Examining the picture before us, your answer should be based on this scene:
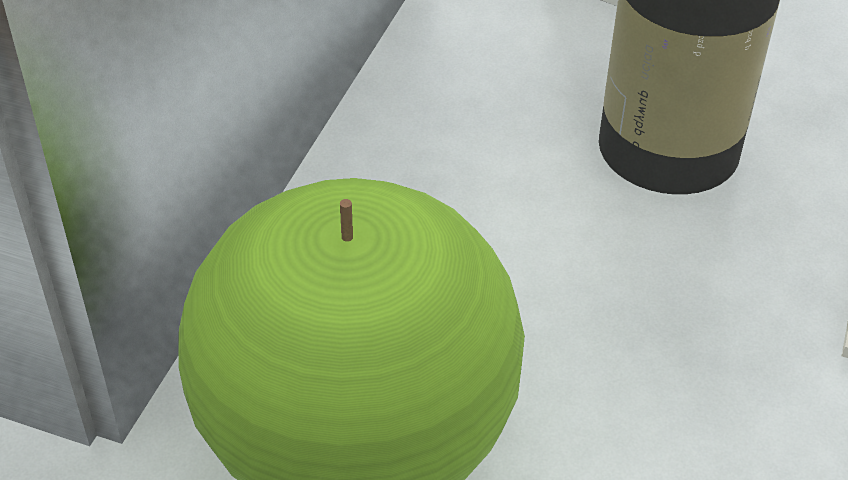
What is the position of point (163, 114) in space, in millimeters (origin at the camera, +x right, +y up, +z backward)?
(-60, 29, -303)

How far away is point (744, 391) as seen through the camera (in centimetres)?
34.3

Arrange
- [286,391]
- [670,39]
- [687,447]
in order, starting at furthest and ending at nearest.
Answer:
[670,39] → [687,447] → [286,391]

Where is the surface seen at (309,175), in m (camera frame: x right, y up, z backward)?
(-0.035, 0.020, -0.398)

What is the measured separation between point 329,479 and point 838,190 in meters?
0.200

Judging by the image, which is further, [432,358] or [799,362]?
[799,362]

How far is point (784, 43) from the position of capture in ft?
1.461

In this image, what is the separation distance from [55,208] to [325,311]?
6.0 cm

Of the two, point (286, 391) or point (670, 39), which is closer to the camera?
point (286, 391)

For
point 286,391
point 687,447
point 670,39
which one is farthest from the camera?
point 670,39

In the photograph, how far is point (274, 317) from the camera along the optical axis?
270 mm

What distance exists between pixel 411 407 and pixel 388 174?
0.141 m

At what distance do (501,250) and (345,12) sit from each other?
0.299 feet

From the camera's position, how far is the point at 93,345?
0.301 metres

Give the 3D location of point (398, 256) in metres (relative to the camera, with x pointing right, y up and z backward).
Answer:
(-0.005, -0.003, -0.276)

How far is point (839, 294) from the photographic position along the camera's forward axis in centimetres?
36.6

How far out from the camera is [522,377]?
34.5 centimetres

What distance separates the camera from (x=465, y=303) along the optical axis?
0.277m

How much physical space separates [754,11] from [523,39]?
0.111 m

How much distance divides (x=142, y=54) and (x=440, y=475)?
0.368 ft

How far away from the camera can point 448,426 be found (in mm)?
275

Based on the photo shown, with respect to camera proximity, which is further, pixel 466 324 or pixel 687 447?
pixel 687 447

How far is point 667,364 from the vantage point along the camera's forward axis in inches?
13.72
